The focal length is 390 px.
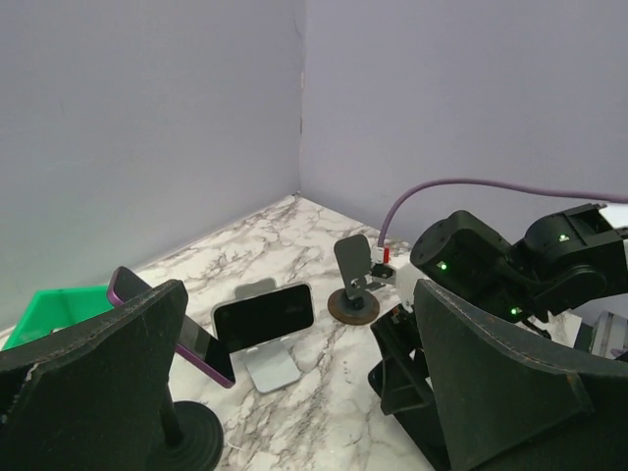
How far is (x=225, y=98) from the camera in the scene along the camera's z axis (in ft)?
2.518

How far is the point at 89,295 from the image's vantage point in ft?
1.920

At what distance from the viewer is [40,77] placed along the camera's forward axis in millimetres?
516

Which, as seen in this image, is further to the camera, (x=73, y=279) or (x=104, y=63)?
(x=73, y=279)

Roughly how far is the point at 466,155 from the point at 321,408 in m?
0.541

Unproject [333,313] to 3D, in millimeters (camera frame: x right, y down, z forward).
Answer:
(28, 128, 676)

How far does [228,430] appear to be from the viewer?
1.612 feet

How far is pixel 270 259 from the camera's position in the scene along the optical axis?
804 millimetres

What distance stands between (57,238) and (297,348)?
0.428 m

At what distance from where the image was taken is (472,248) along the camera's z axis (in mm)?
345

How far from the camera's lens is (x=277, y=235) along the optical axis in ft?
2.883

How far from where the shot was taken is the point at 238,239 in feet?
2.817

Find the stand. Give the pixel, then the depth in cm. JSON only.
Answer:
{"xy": [352, 283], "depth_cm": 63.3}

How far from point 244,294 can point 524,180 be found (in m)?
0.544

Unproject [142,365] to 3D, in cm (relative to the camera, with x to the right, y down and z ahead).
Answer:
(-5.1, 3.6, 11.1)

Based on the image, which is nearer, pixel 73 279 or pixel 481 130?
pixel 73 279

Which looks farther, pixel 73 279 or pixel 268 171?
pixel 268 171

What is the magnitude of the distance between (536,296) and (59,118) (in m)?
0.649
